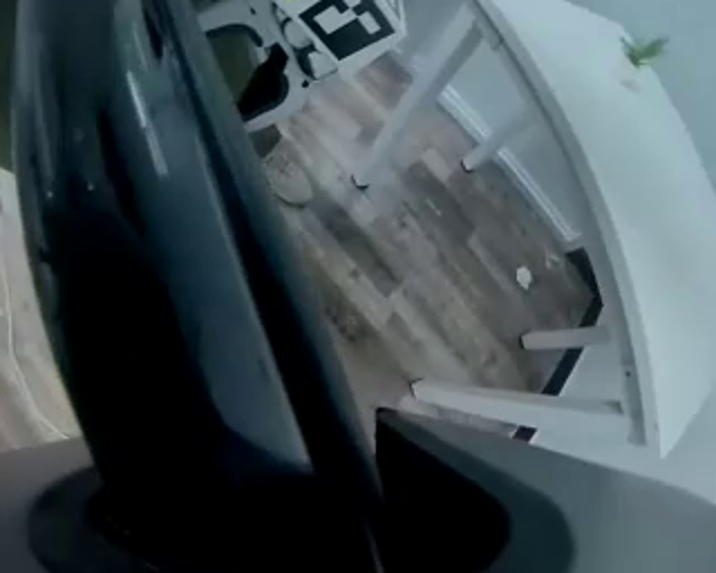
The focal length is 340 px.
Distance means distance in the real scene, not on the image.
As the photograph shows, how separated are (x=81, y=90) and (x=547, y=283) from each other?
5.238 feet

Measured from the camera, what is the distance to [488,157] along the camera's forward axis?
1.27m

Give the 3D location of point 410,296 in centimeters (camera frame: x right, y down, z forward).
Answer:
(17.8, 3.5, 115.7)

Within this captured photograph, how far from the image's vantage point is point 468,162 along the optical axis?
52.06 inches

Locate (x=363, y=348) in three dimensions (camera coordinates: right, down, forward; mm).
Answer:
(19, 194, 1072)

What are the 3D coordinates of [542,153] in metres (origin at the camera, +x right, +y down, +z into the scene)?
(0.783, -0.530, 1.287)

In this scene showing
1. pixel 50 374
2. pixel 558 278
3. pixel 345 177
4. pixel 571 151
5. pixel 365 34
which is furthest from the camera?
pixel 558 278

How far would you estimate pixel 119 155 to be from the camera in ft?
0.19

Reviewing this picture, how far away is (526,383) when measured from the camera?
1.27 metres

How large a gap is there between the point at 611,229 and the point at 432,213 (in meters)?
0.86

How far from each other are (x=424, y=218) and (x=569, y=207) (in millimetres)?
710

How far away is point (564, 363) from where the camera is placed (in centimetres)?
130.9

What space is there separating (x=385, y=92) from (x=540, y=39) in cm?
95.7

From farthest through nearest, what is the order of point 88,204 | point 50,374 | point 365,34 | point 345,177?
point 345,177 > point 50,374 > point 365,34 > point 88,204

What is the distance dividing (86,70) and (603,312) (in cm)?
175.0

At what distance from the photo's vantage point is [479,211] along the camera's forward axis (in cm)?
133.0

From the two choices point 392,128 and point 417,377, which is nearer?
point 392,128

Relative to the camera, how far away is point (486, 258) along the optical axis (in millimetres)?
1298

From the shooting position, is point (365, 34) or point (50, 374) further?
point (50, 374)

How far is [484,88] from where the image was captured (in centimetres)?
123.4

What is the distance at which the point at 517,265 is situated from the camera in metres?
1.35

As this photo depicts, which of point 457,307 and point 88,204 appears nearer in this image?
point 88,204

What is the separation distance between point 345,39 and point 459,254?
1.12m
